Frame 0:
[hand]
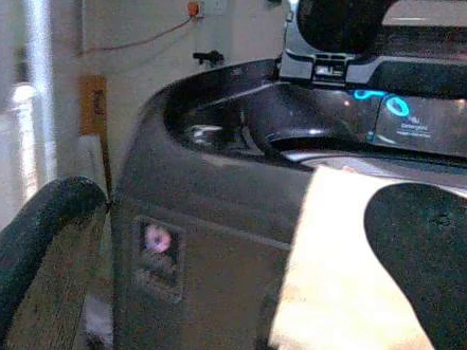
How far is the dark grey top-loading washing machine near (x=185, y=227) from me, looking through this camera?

12.8 inches

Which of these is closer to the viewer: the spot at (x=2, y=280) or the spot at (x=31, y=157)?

The spot at (x=2, y=280)

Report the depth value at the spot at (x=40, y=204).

3.1 inches

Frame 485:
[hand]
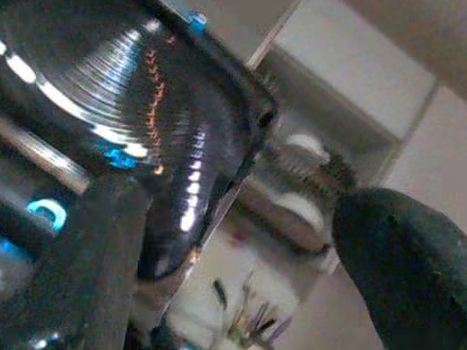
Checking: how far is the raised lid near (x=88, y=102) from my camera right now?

21.2 inches

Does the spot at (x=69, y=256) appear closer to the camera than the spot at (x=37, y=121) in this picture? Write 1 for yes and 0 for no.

1

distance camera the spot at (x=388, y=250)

3.2 inches

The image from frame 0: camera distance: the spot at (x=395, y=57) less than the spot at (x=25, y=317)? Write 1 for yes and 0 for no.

0

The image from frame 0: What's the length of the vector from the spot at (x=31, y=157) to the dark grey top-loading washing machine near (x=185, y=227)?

5.2 inches

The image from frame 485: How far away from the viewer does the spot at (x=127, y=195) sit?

3.4 inches

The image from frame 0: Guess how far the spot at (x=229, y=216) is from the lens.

12.0 inches

